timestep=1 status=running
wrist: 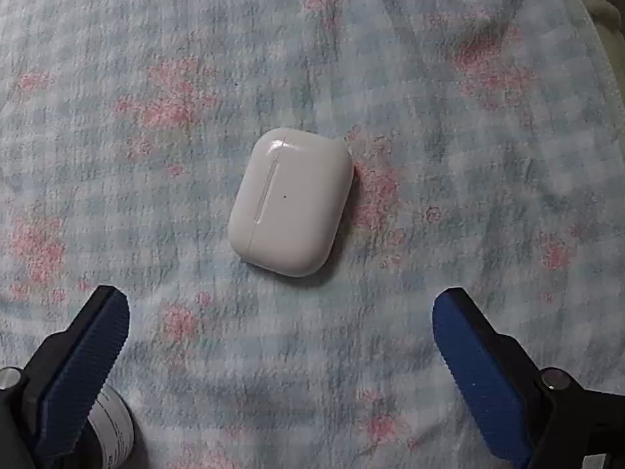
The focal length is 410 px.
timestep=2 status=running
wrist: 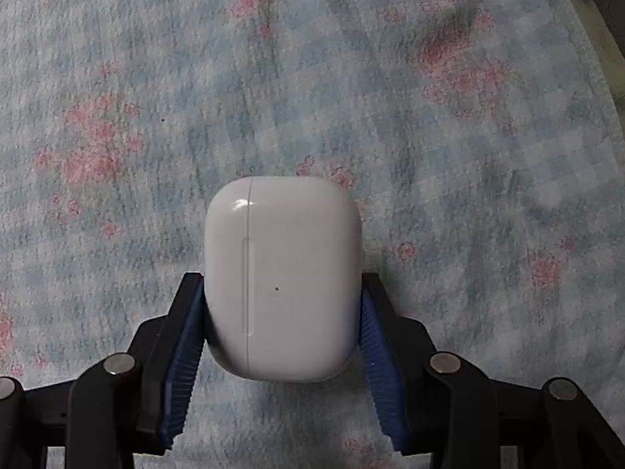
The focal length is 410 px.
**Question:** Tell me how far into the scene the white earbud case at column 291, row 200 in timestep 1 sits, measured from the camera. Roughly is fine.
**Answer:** 6 inches

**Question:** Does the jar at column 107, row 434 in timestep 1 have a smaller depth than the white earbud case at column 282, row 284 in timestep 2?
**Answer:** No

